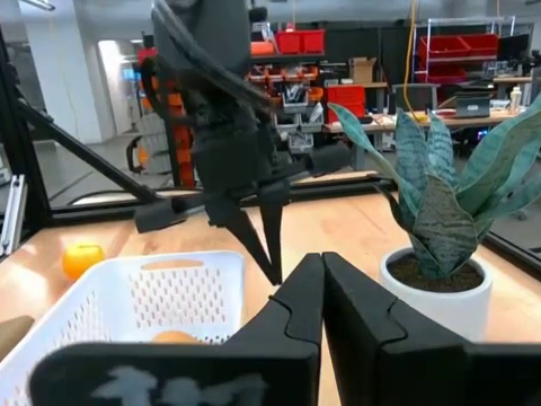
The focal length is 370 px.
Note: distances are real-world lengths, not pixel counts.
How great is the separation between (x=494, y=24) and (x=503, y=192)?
5227mm

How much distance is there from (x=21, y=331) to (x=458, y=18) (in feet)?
16.914

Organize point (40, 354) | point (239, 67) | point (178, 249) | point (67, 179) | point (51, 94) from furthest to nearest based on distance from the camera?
point (51, 94)
point (67, 179)
point (178, 249)
point (40, 354)
point (239, 67)

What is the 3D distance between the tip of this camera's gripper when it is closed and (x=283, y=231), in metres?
0.490

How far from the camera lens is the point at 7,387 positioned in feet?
0.809

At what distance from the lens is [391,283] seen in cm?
30.8

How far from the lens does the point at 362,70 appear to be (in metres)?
3.556

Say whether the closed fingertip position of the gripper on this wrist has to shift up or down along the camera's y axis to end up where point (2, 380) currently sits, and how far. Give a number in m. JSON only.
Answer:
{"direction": "down", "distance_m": 0.098}

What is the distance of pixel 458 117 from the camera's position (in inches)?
97.01

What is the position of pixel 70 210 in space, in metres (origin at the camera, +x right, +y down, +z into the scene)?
(-0.385, 0.014, 0.713)

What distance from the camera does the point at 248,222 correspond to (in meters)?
0.306

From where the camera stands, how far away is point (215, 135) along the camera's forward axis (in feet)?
0.826

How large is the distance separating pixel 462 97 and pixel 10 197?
8.626 ft

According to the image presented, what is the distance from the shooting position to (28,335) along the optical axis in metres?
0.273

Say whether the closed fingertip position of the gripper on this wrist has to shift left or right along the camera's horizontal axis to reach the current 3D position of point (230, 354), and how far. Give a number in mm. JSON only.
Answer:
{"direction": "left", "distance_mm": 19}

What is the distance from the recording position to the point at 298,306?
0.229 feet

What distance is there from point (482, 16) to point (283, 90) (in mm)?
3582

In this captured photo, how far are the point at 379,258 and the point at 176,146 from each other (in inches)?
92.66

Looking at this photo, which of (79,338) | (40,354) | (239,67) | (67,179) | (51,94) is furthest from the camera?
(51,94)

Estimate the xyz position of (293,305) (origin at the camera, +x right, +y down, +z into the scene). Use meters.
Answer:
(0.005, 0.020, 0.070)

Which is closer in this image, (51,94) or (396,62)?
(396,62)

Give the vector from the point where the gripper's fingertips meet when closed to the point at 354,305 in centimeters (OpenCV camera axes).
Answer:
(0.2, 0.1, -3.9)

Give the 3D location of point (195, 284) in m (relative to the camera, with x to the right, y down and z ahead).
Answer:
(-0.072, 0.079, 0.352)

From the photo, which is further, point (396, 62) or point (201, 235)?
point (396, 62)

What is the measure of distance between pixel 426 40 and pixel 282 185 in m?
4.368

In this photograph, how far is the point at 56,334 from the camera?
0.302 metres
